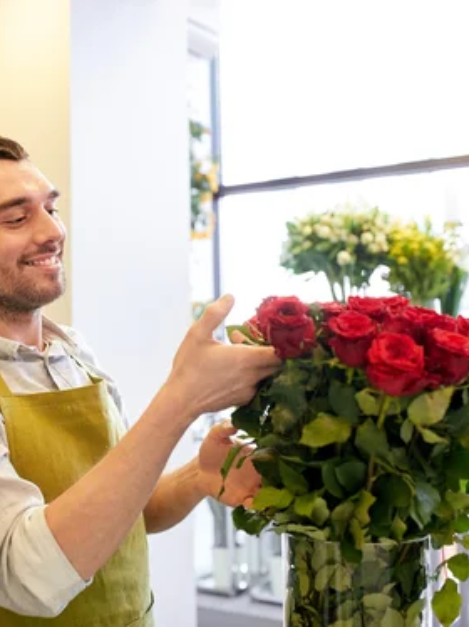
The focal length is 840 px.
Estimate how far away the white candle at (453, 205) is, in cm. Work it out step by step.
Endpoints: (451, 181), (453, 223)
Physical span: about 16.9 cm
Span in pixels = sqrt((453 - 451)^2 + (223 - 181)^2) = 42 px
Distance from the camera = focal length * physical span / span in pixels = 840 * 16.9 / 42 = 338.0 cm
